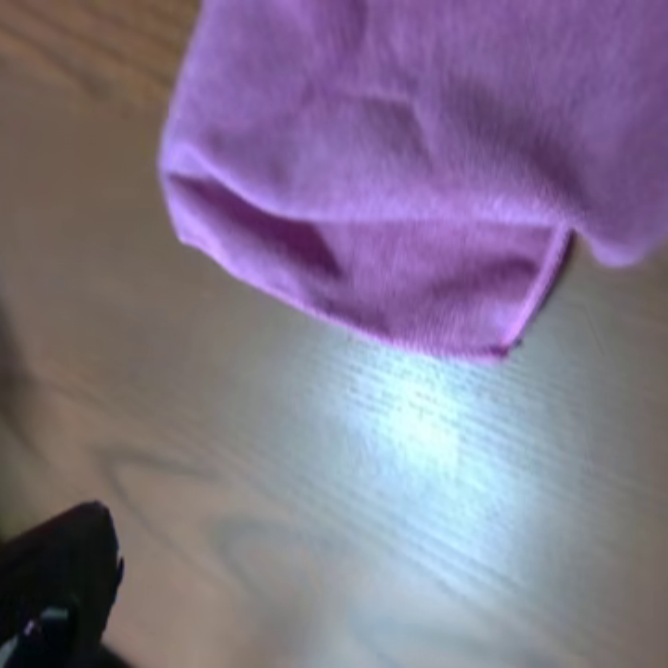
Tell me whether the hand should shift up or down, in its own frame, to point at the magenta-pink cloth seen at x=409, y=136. up
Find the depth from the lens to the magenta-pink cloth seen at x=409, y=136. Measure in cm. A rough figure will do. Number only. 20
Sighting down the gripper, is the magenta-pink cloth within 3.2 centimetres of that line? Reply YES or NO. NO
